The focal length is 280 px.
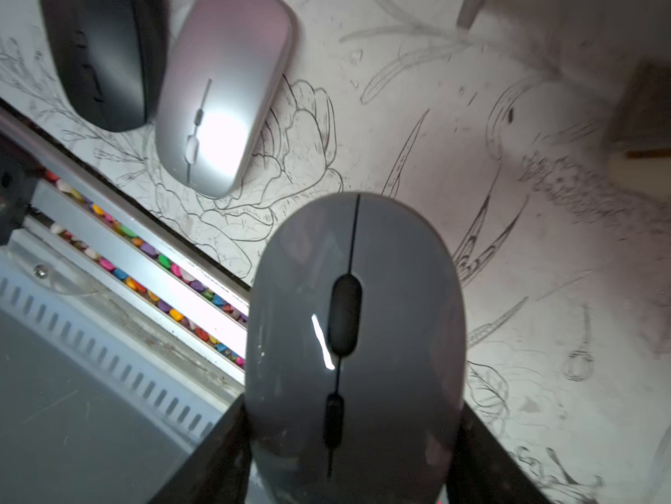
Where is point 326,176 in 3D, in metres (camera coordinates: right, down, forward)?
(-0.005, -0.045, 0.182)

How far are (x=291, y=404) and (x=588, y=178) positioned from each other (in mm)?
202

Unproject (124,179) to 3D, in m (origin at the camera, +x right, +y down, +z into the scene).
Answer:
(-0.144, -0.046, 0.199)

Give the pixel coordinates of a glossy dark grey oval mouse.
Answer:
(355, 305)

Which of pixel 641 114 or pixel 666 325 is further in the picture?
pixel 666 325

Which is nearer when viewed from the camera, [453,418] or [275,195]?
[453,418]

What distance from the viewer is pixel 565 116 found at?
157 millimetres

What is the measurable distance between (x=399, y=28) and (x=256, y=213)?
0.135m

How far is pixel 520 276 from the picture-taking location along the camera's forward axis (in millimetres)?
181

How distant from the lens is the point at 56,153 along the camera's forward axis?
0.665 feet

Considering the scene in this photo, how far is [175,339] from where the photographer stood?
0.223 metres

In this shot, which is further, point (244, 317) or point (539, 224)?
point (244, 317)

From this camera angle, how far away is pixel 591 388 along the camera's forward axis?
193 mm

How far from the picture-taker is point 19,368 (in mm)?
244

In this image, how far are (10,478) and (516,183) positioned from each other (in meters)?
0.476

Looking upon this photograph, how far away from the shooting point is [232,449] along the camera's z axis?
78 millimetres

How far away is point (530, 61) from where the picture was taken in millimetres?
153

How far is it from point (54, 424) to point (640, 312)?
1.497 feet
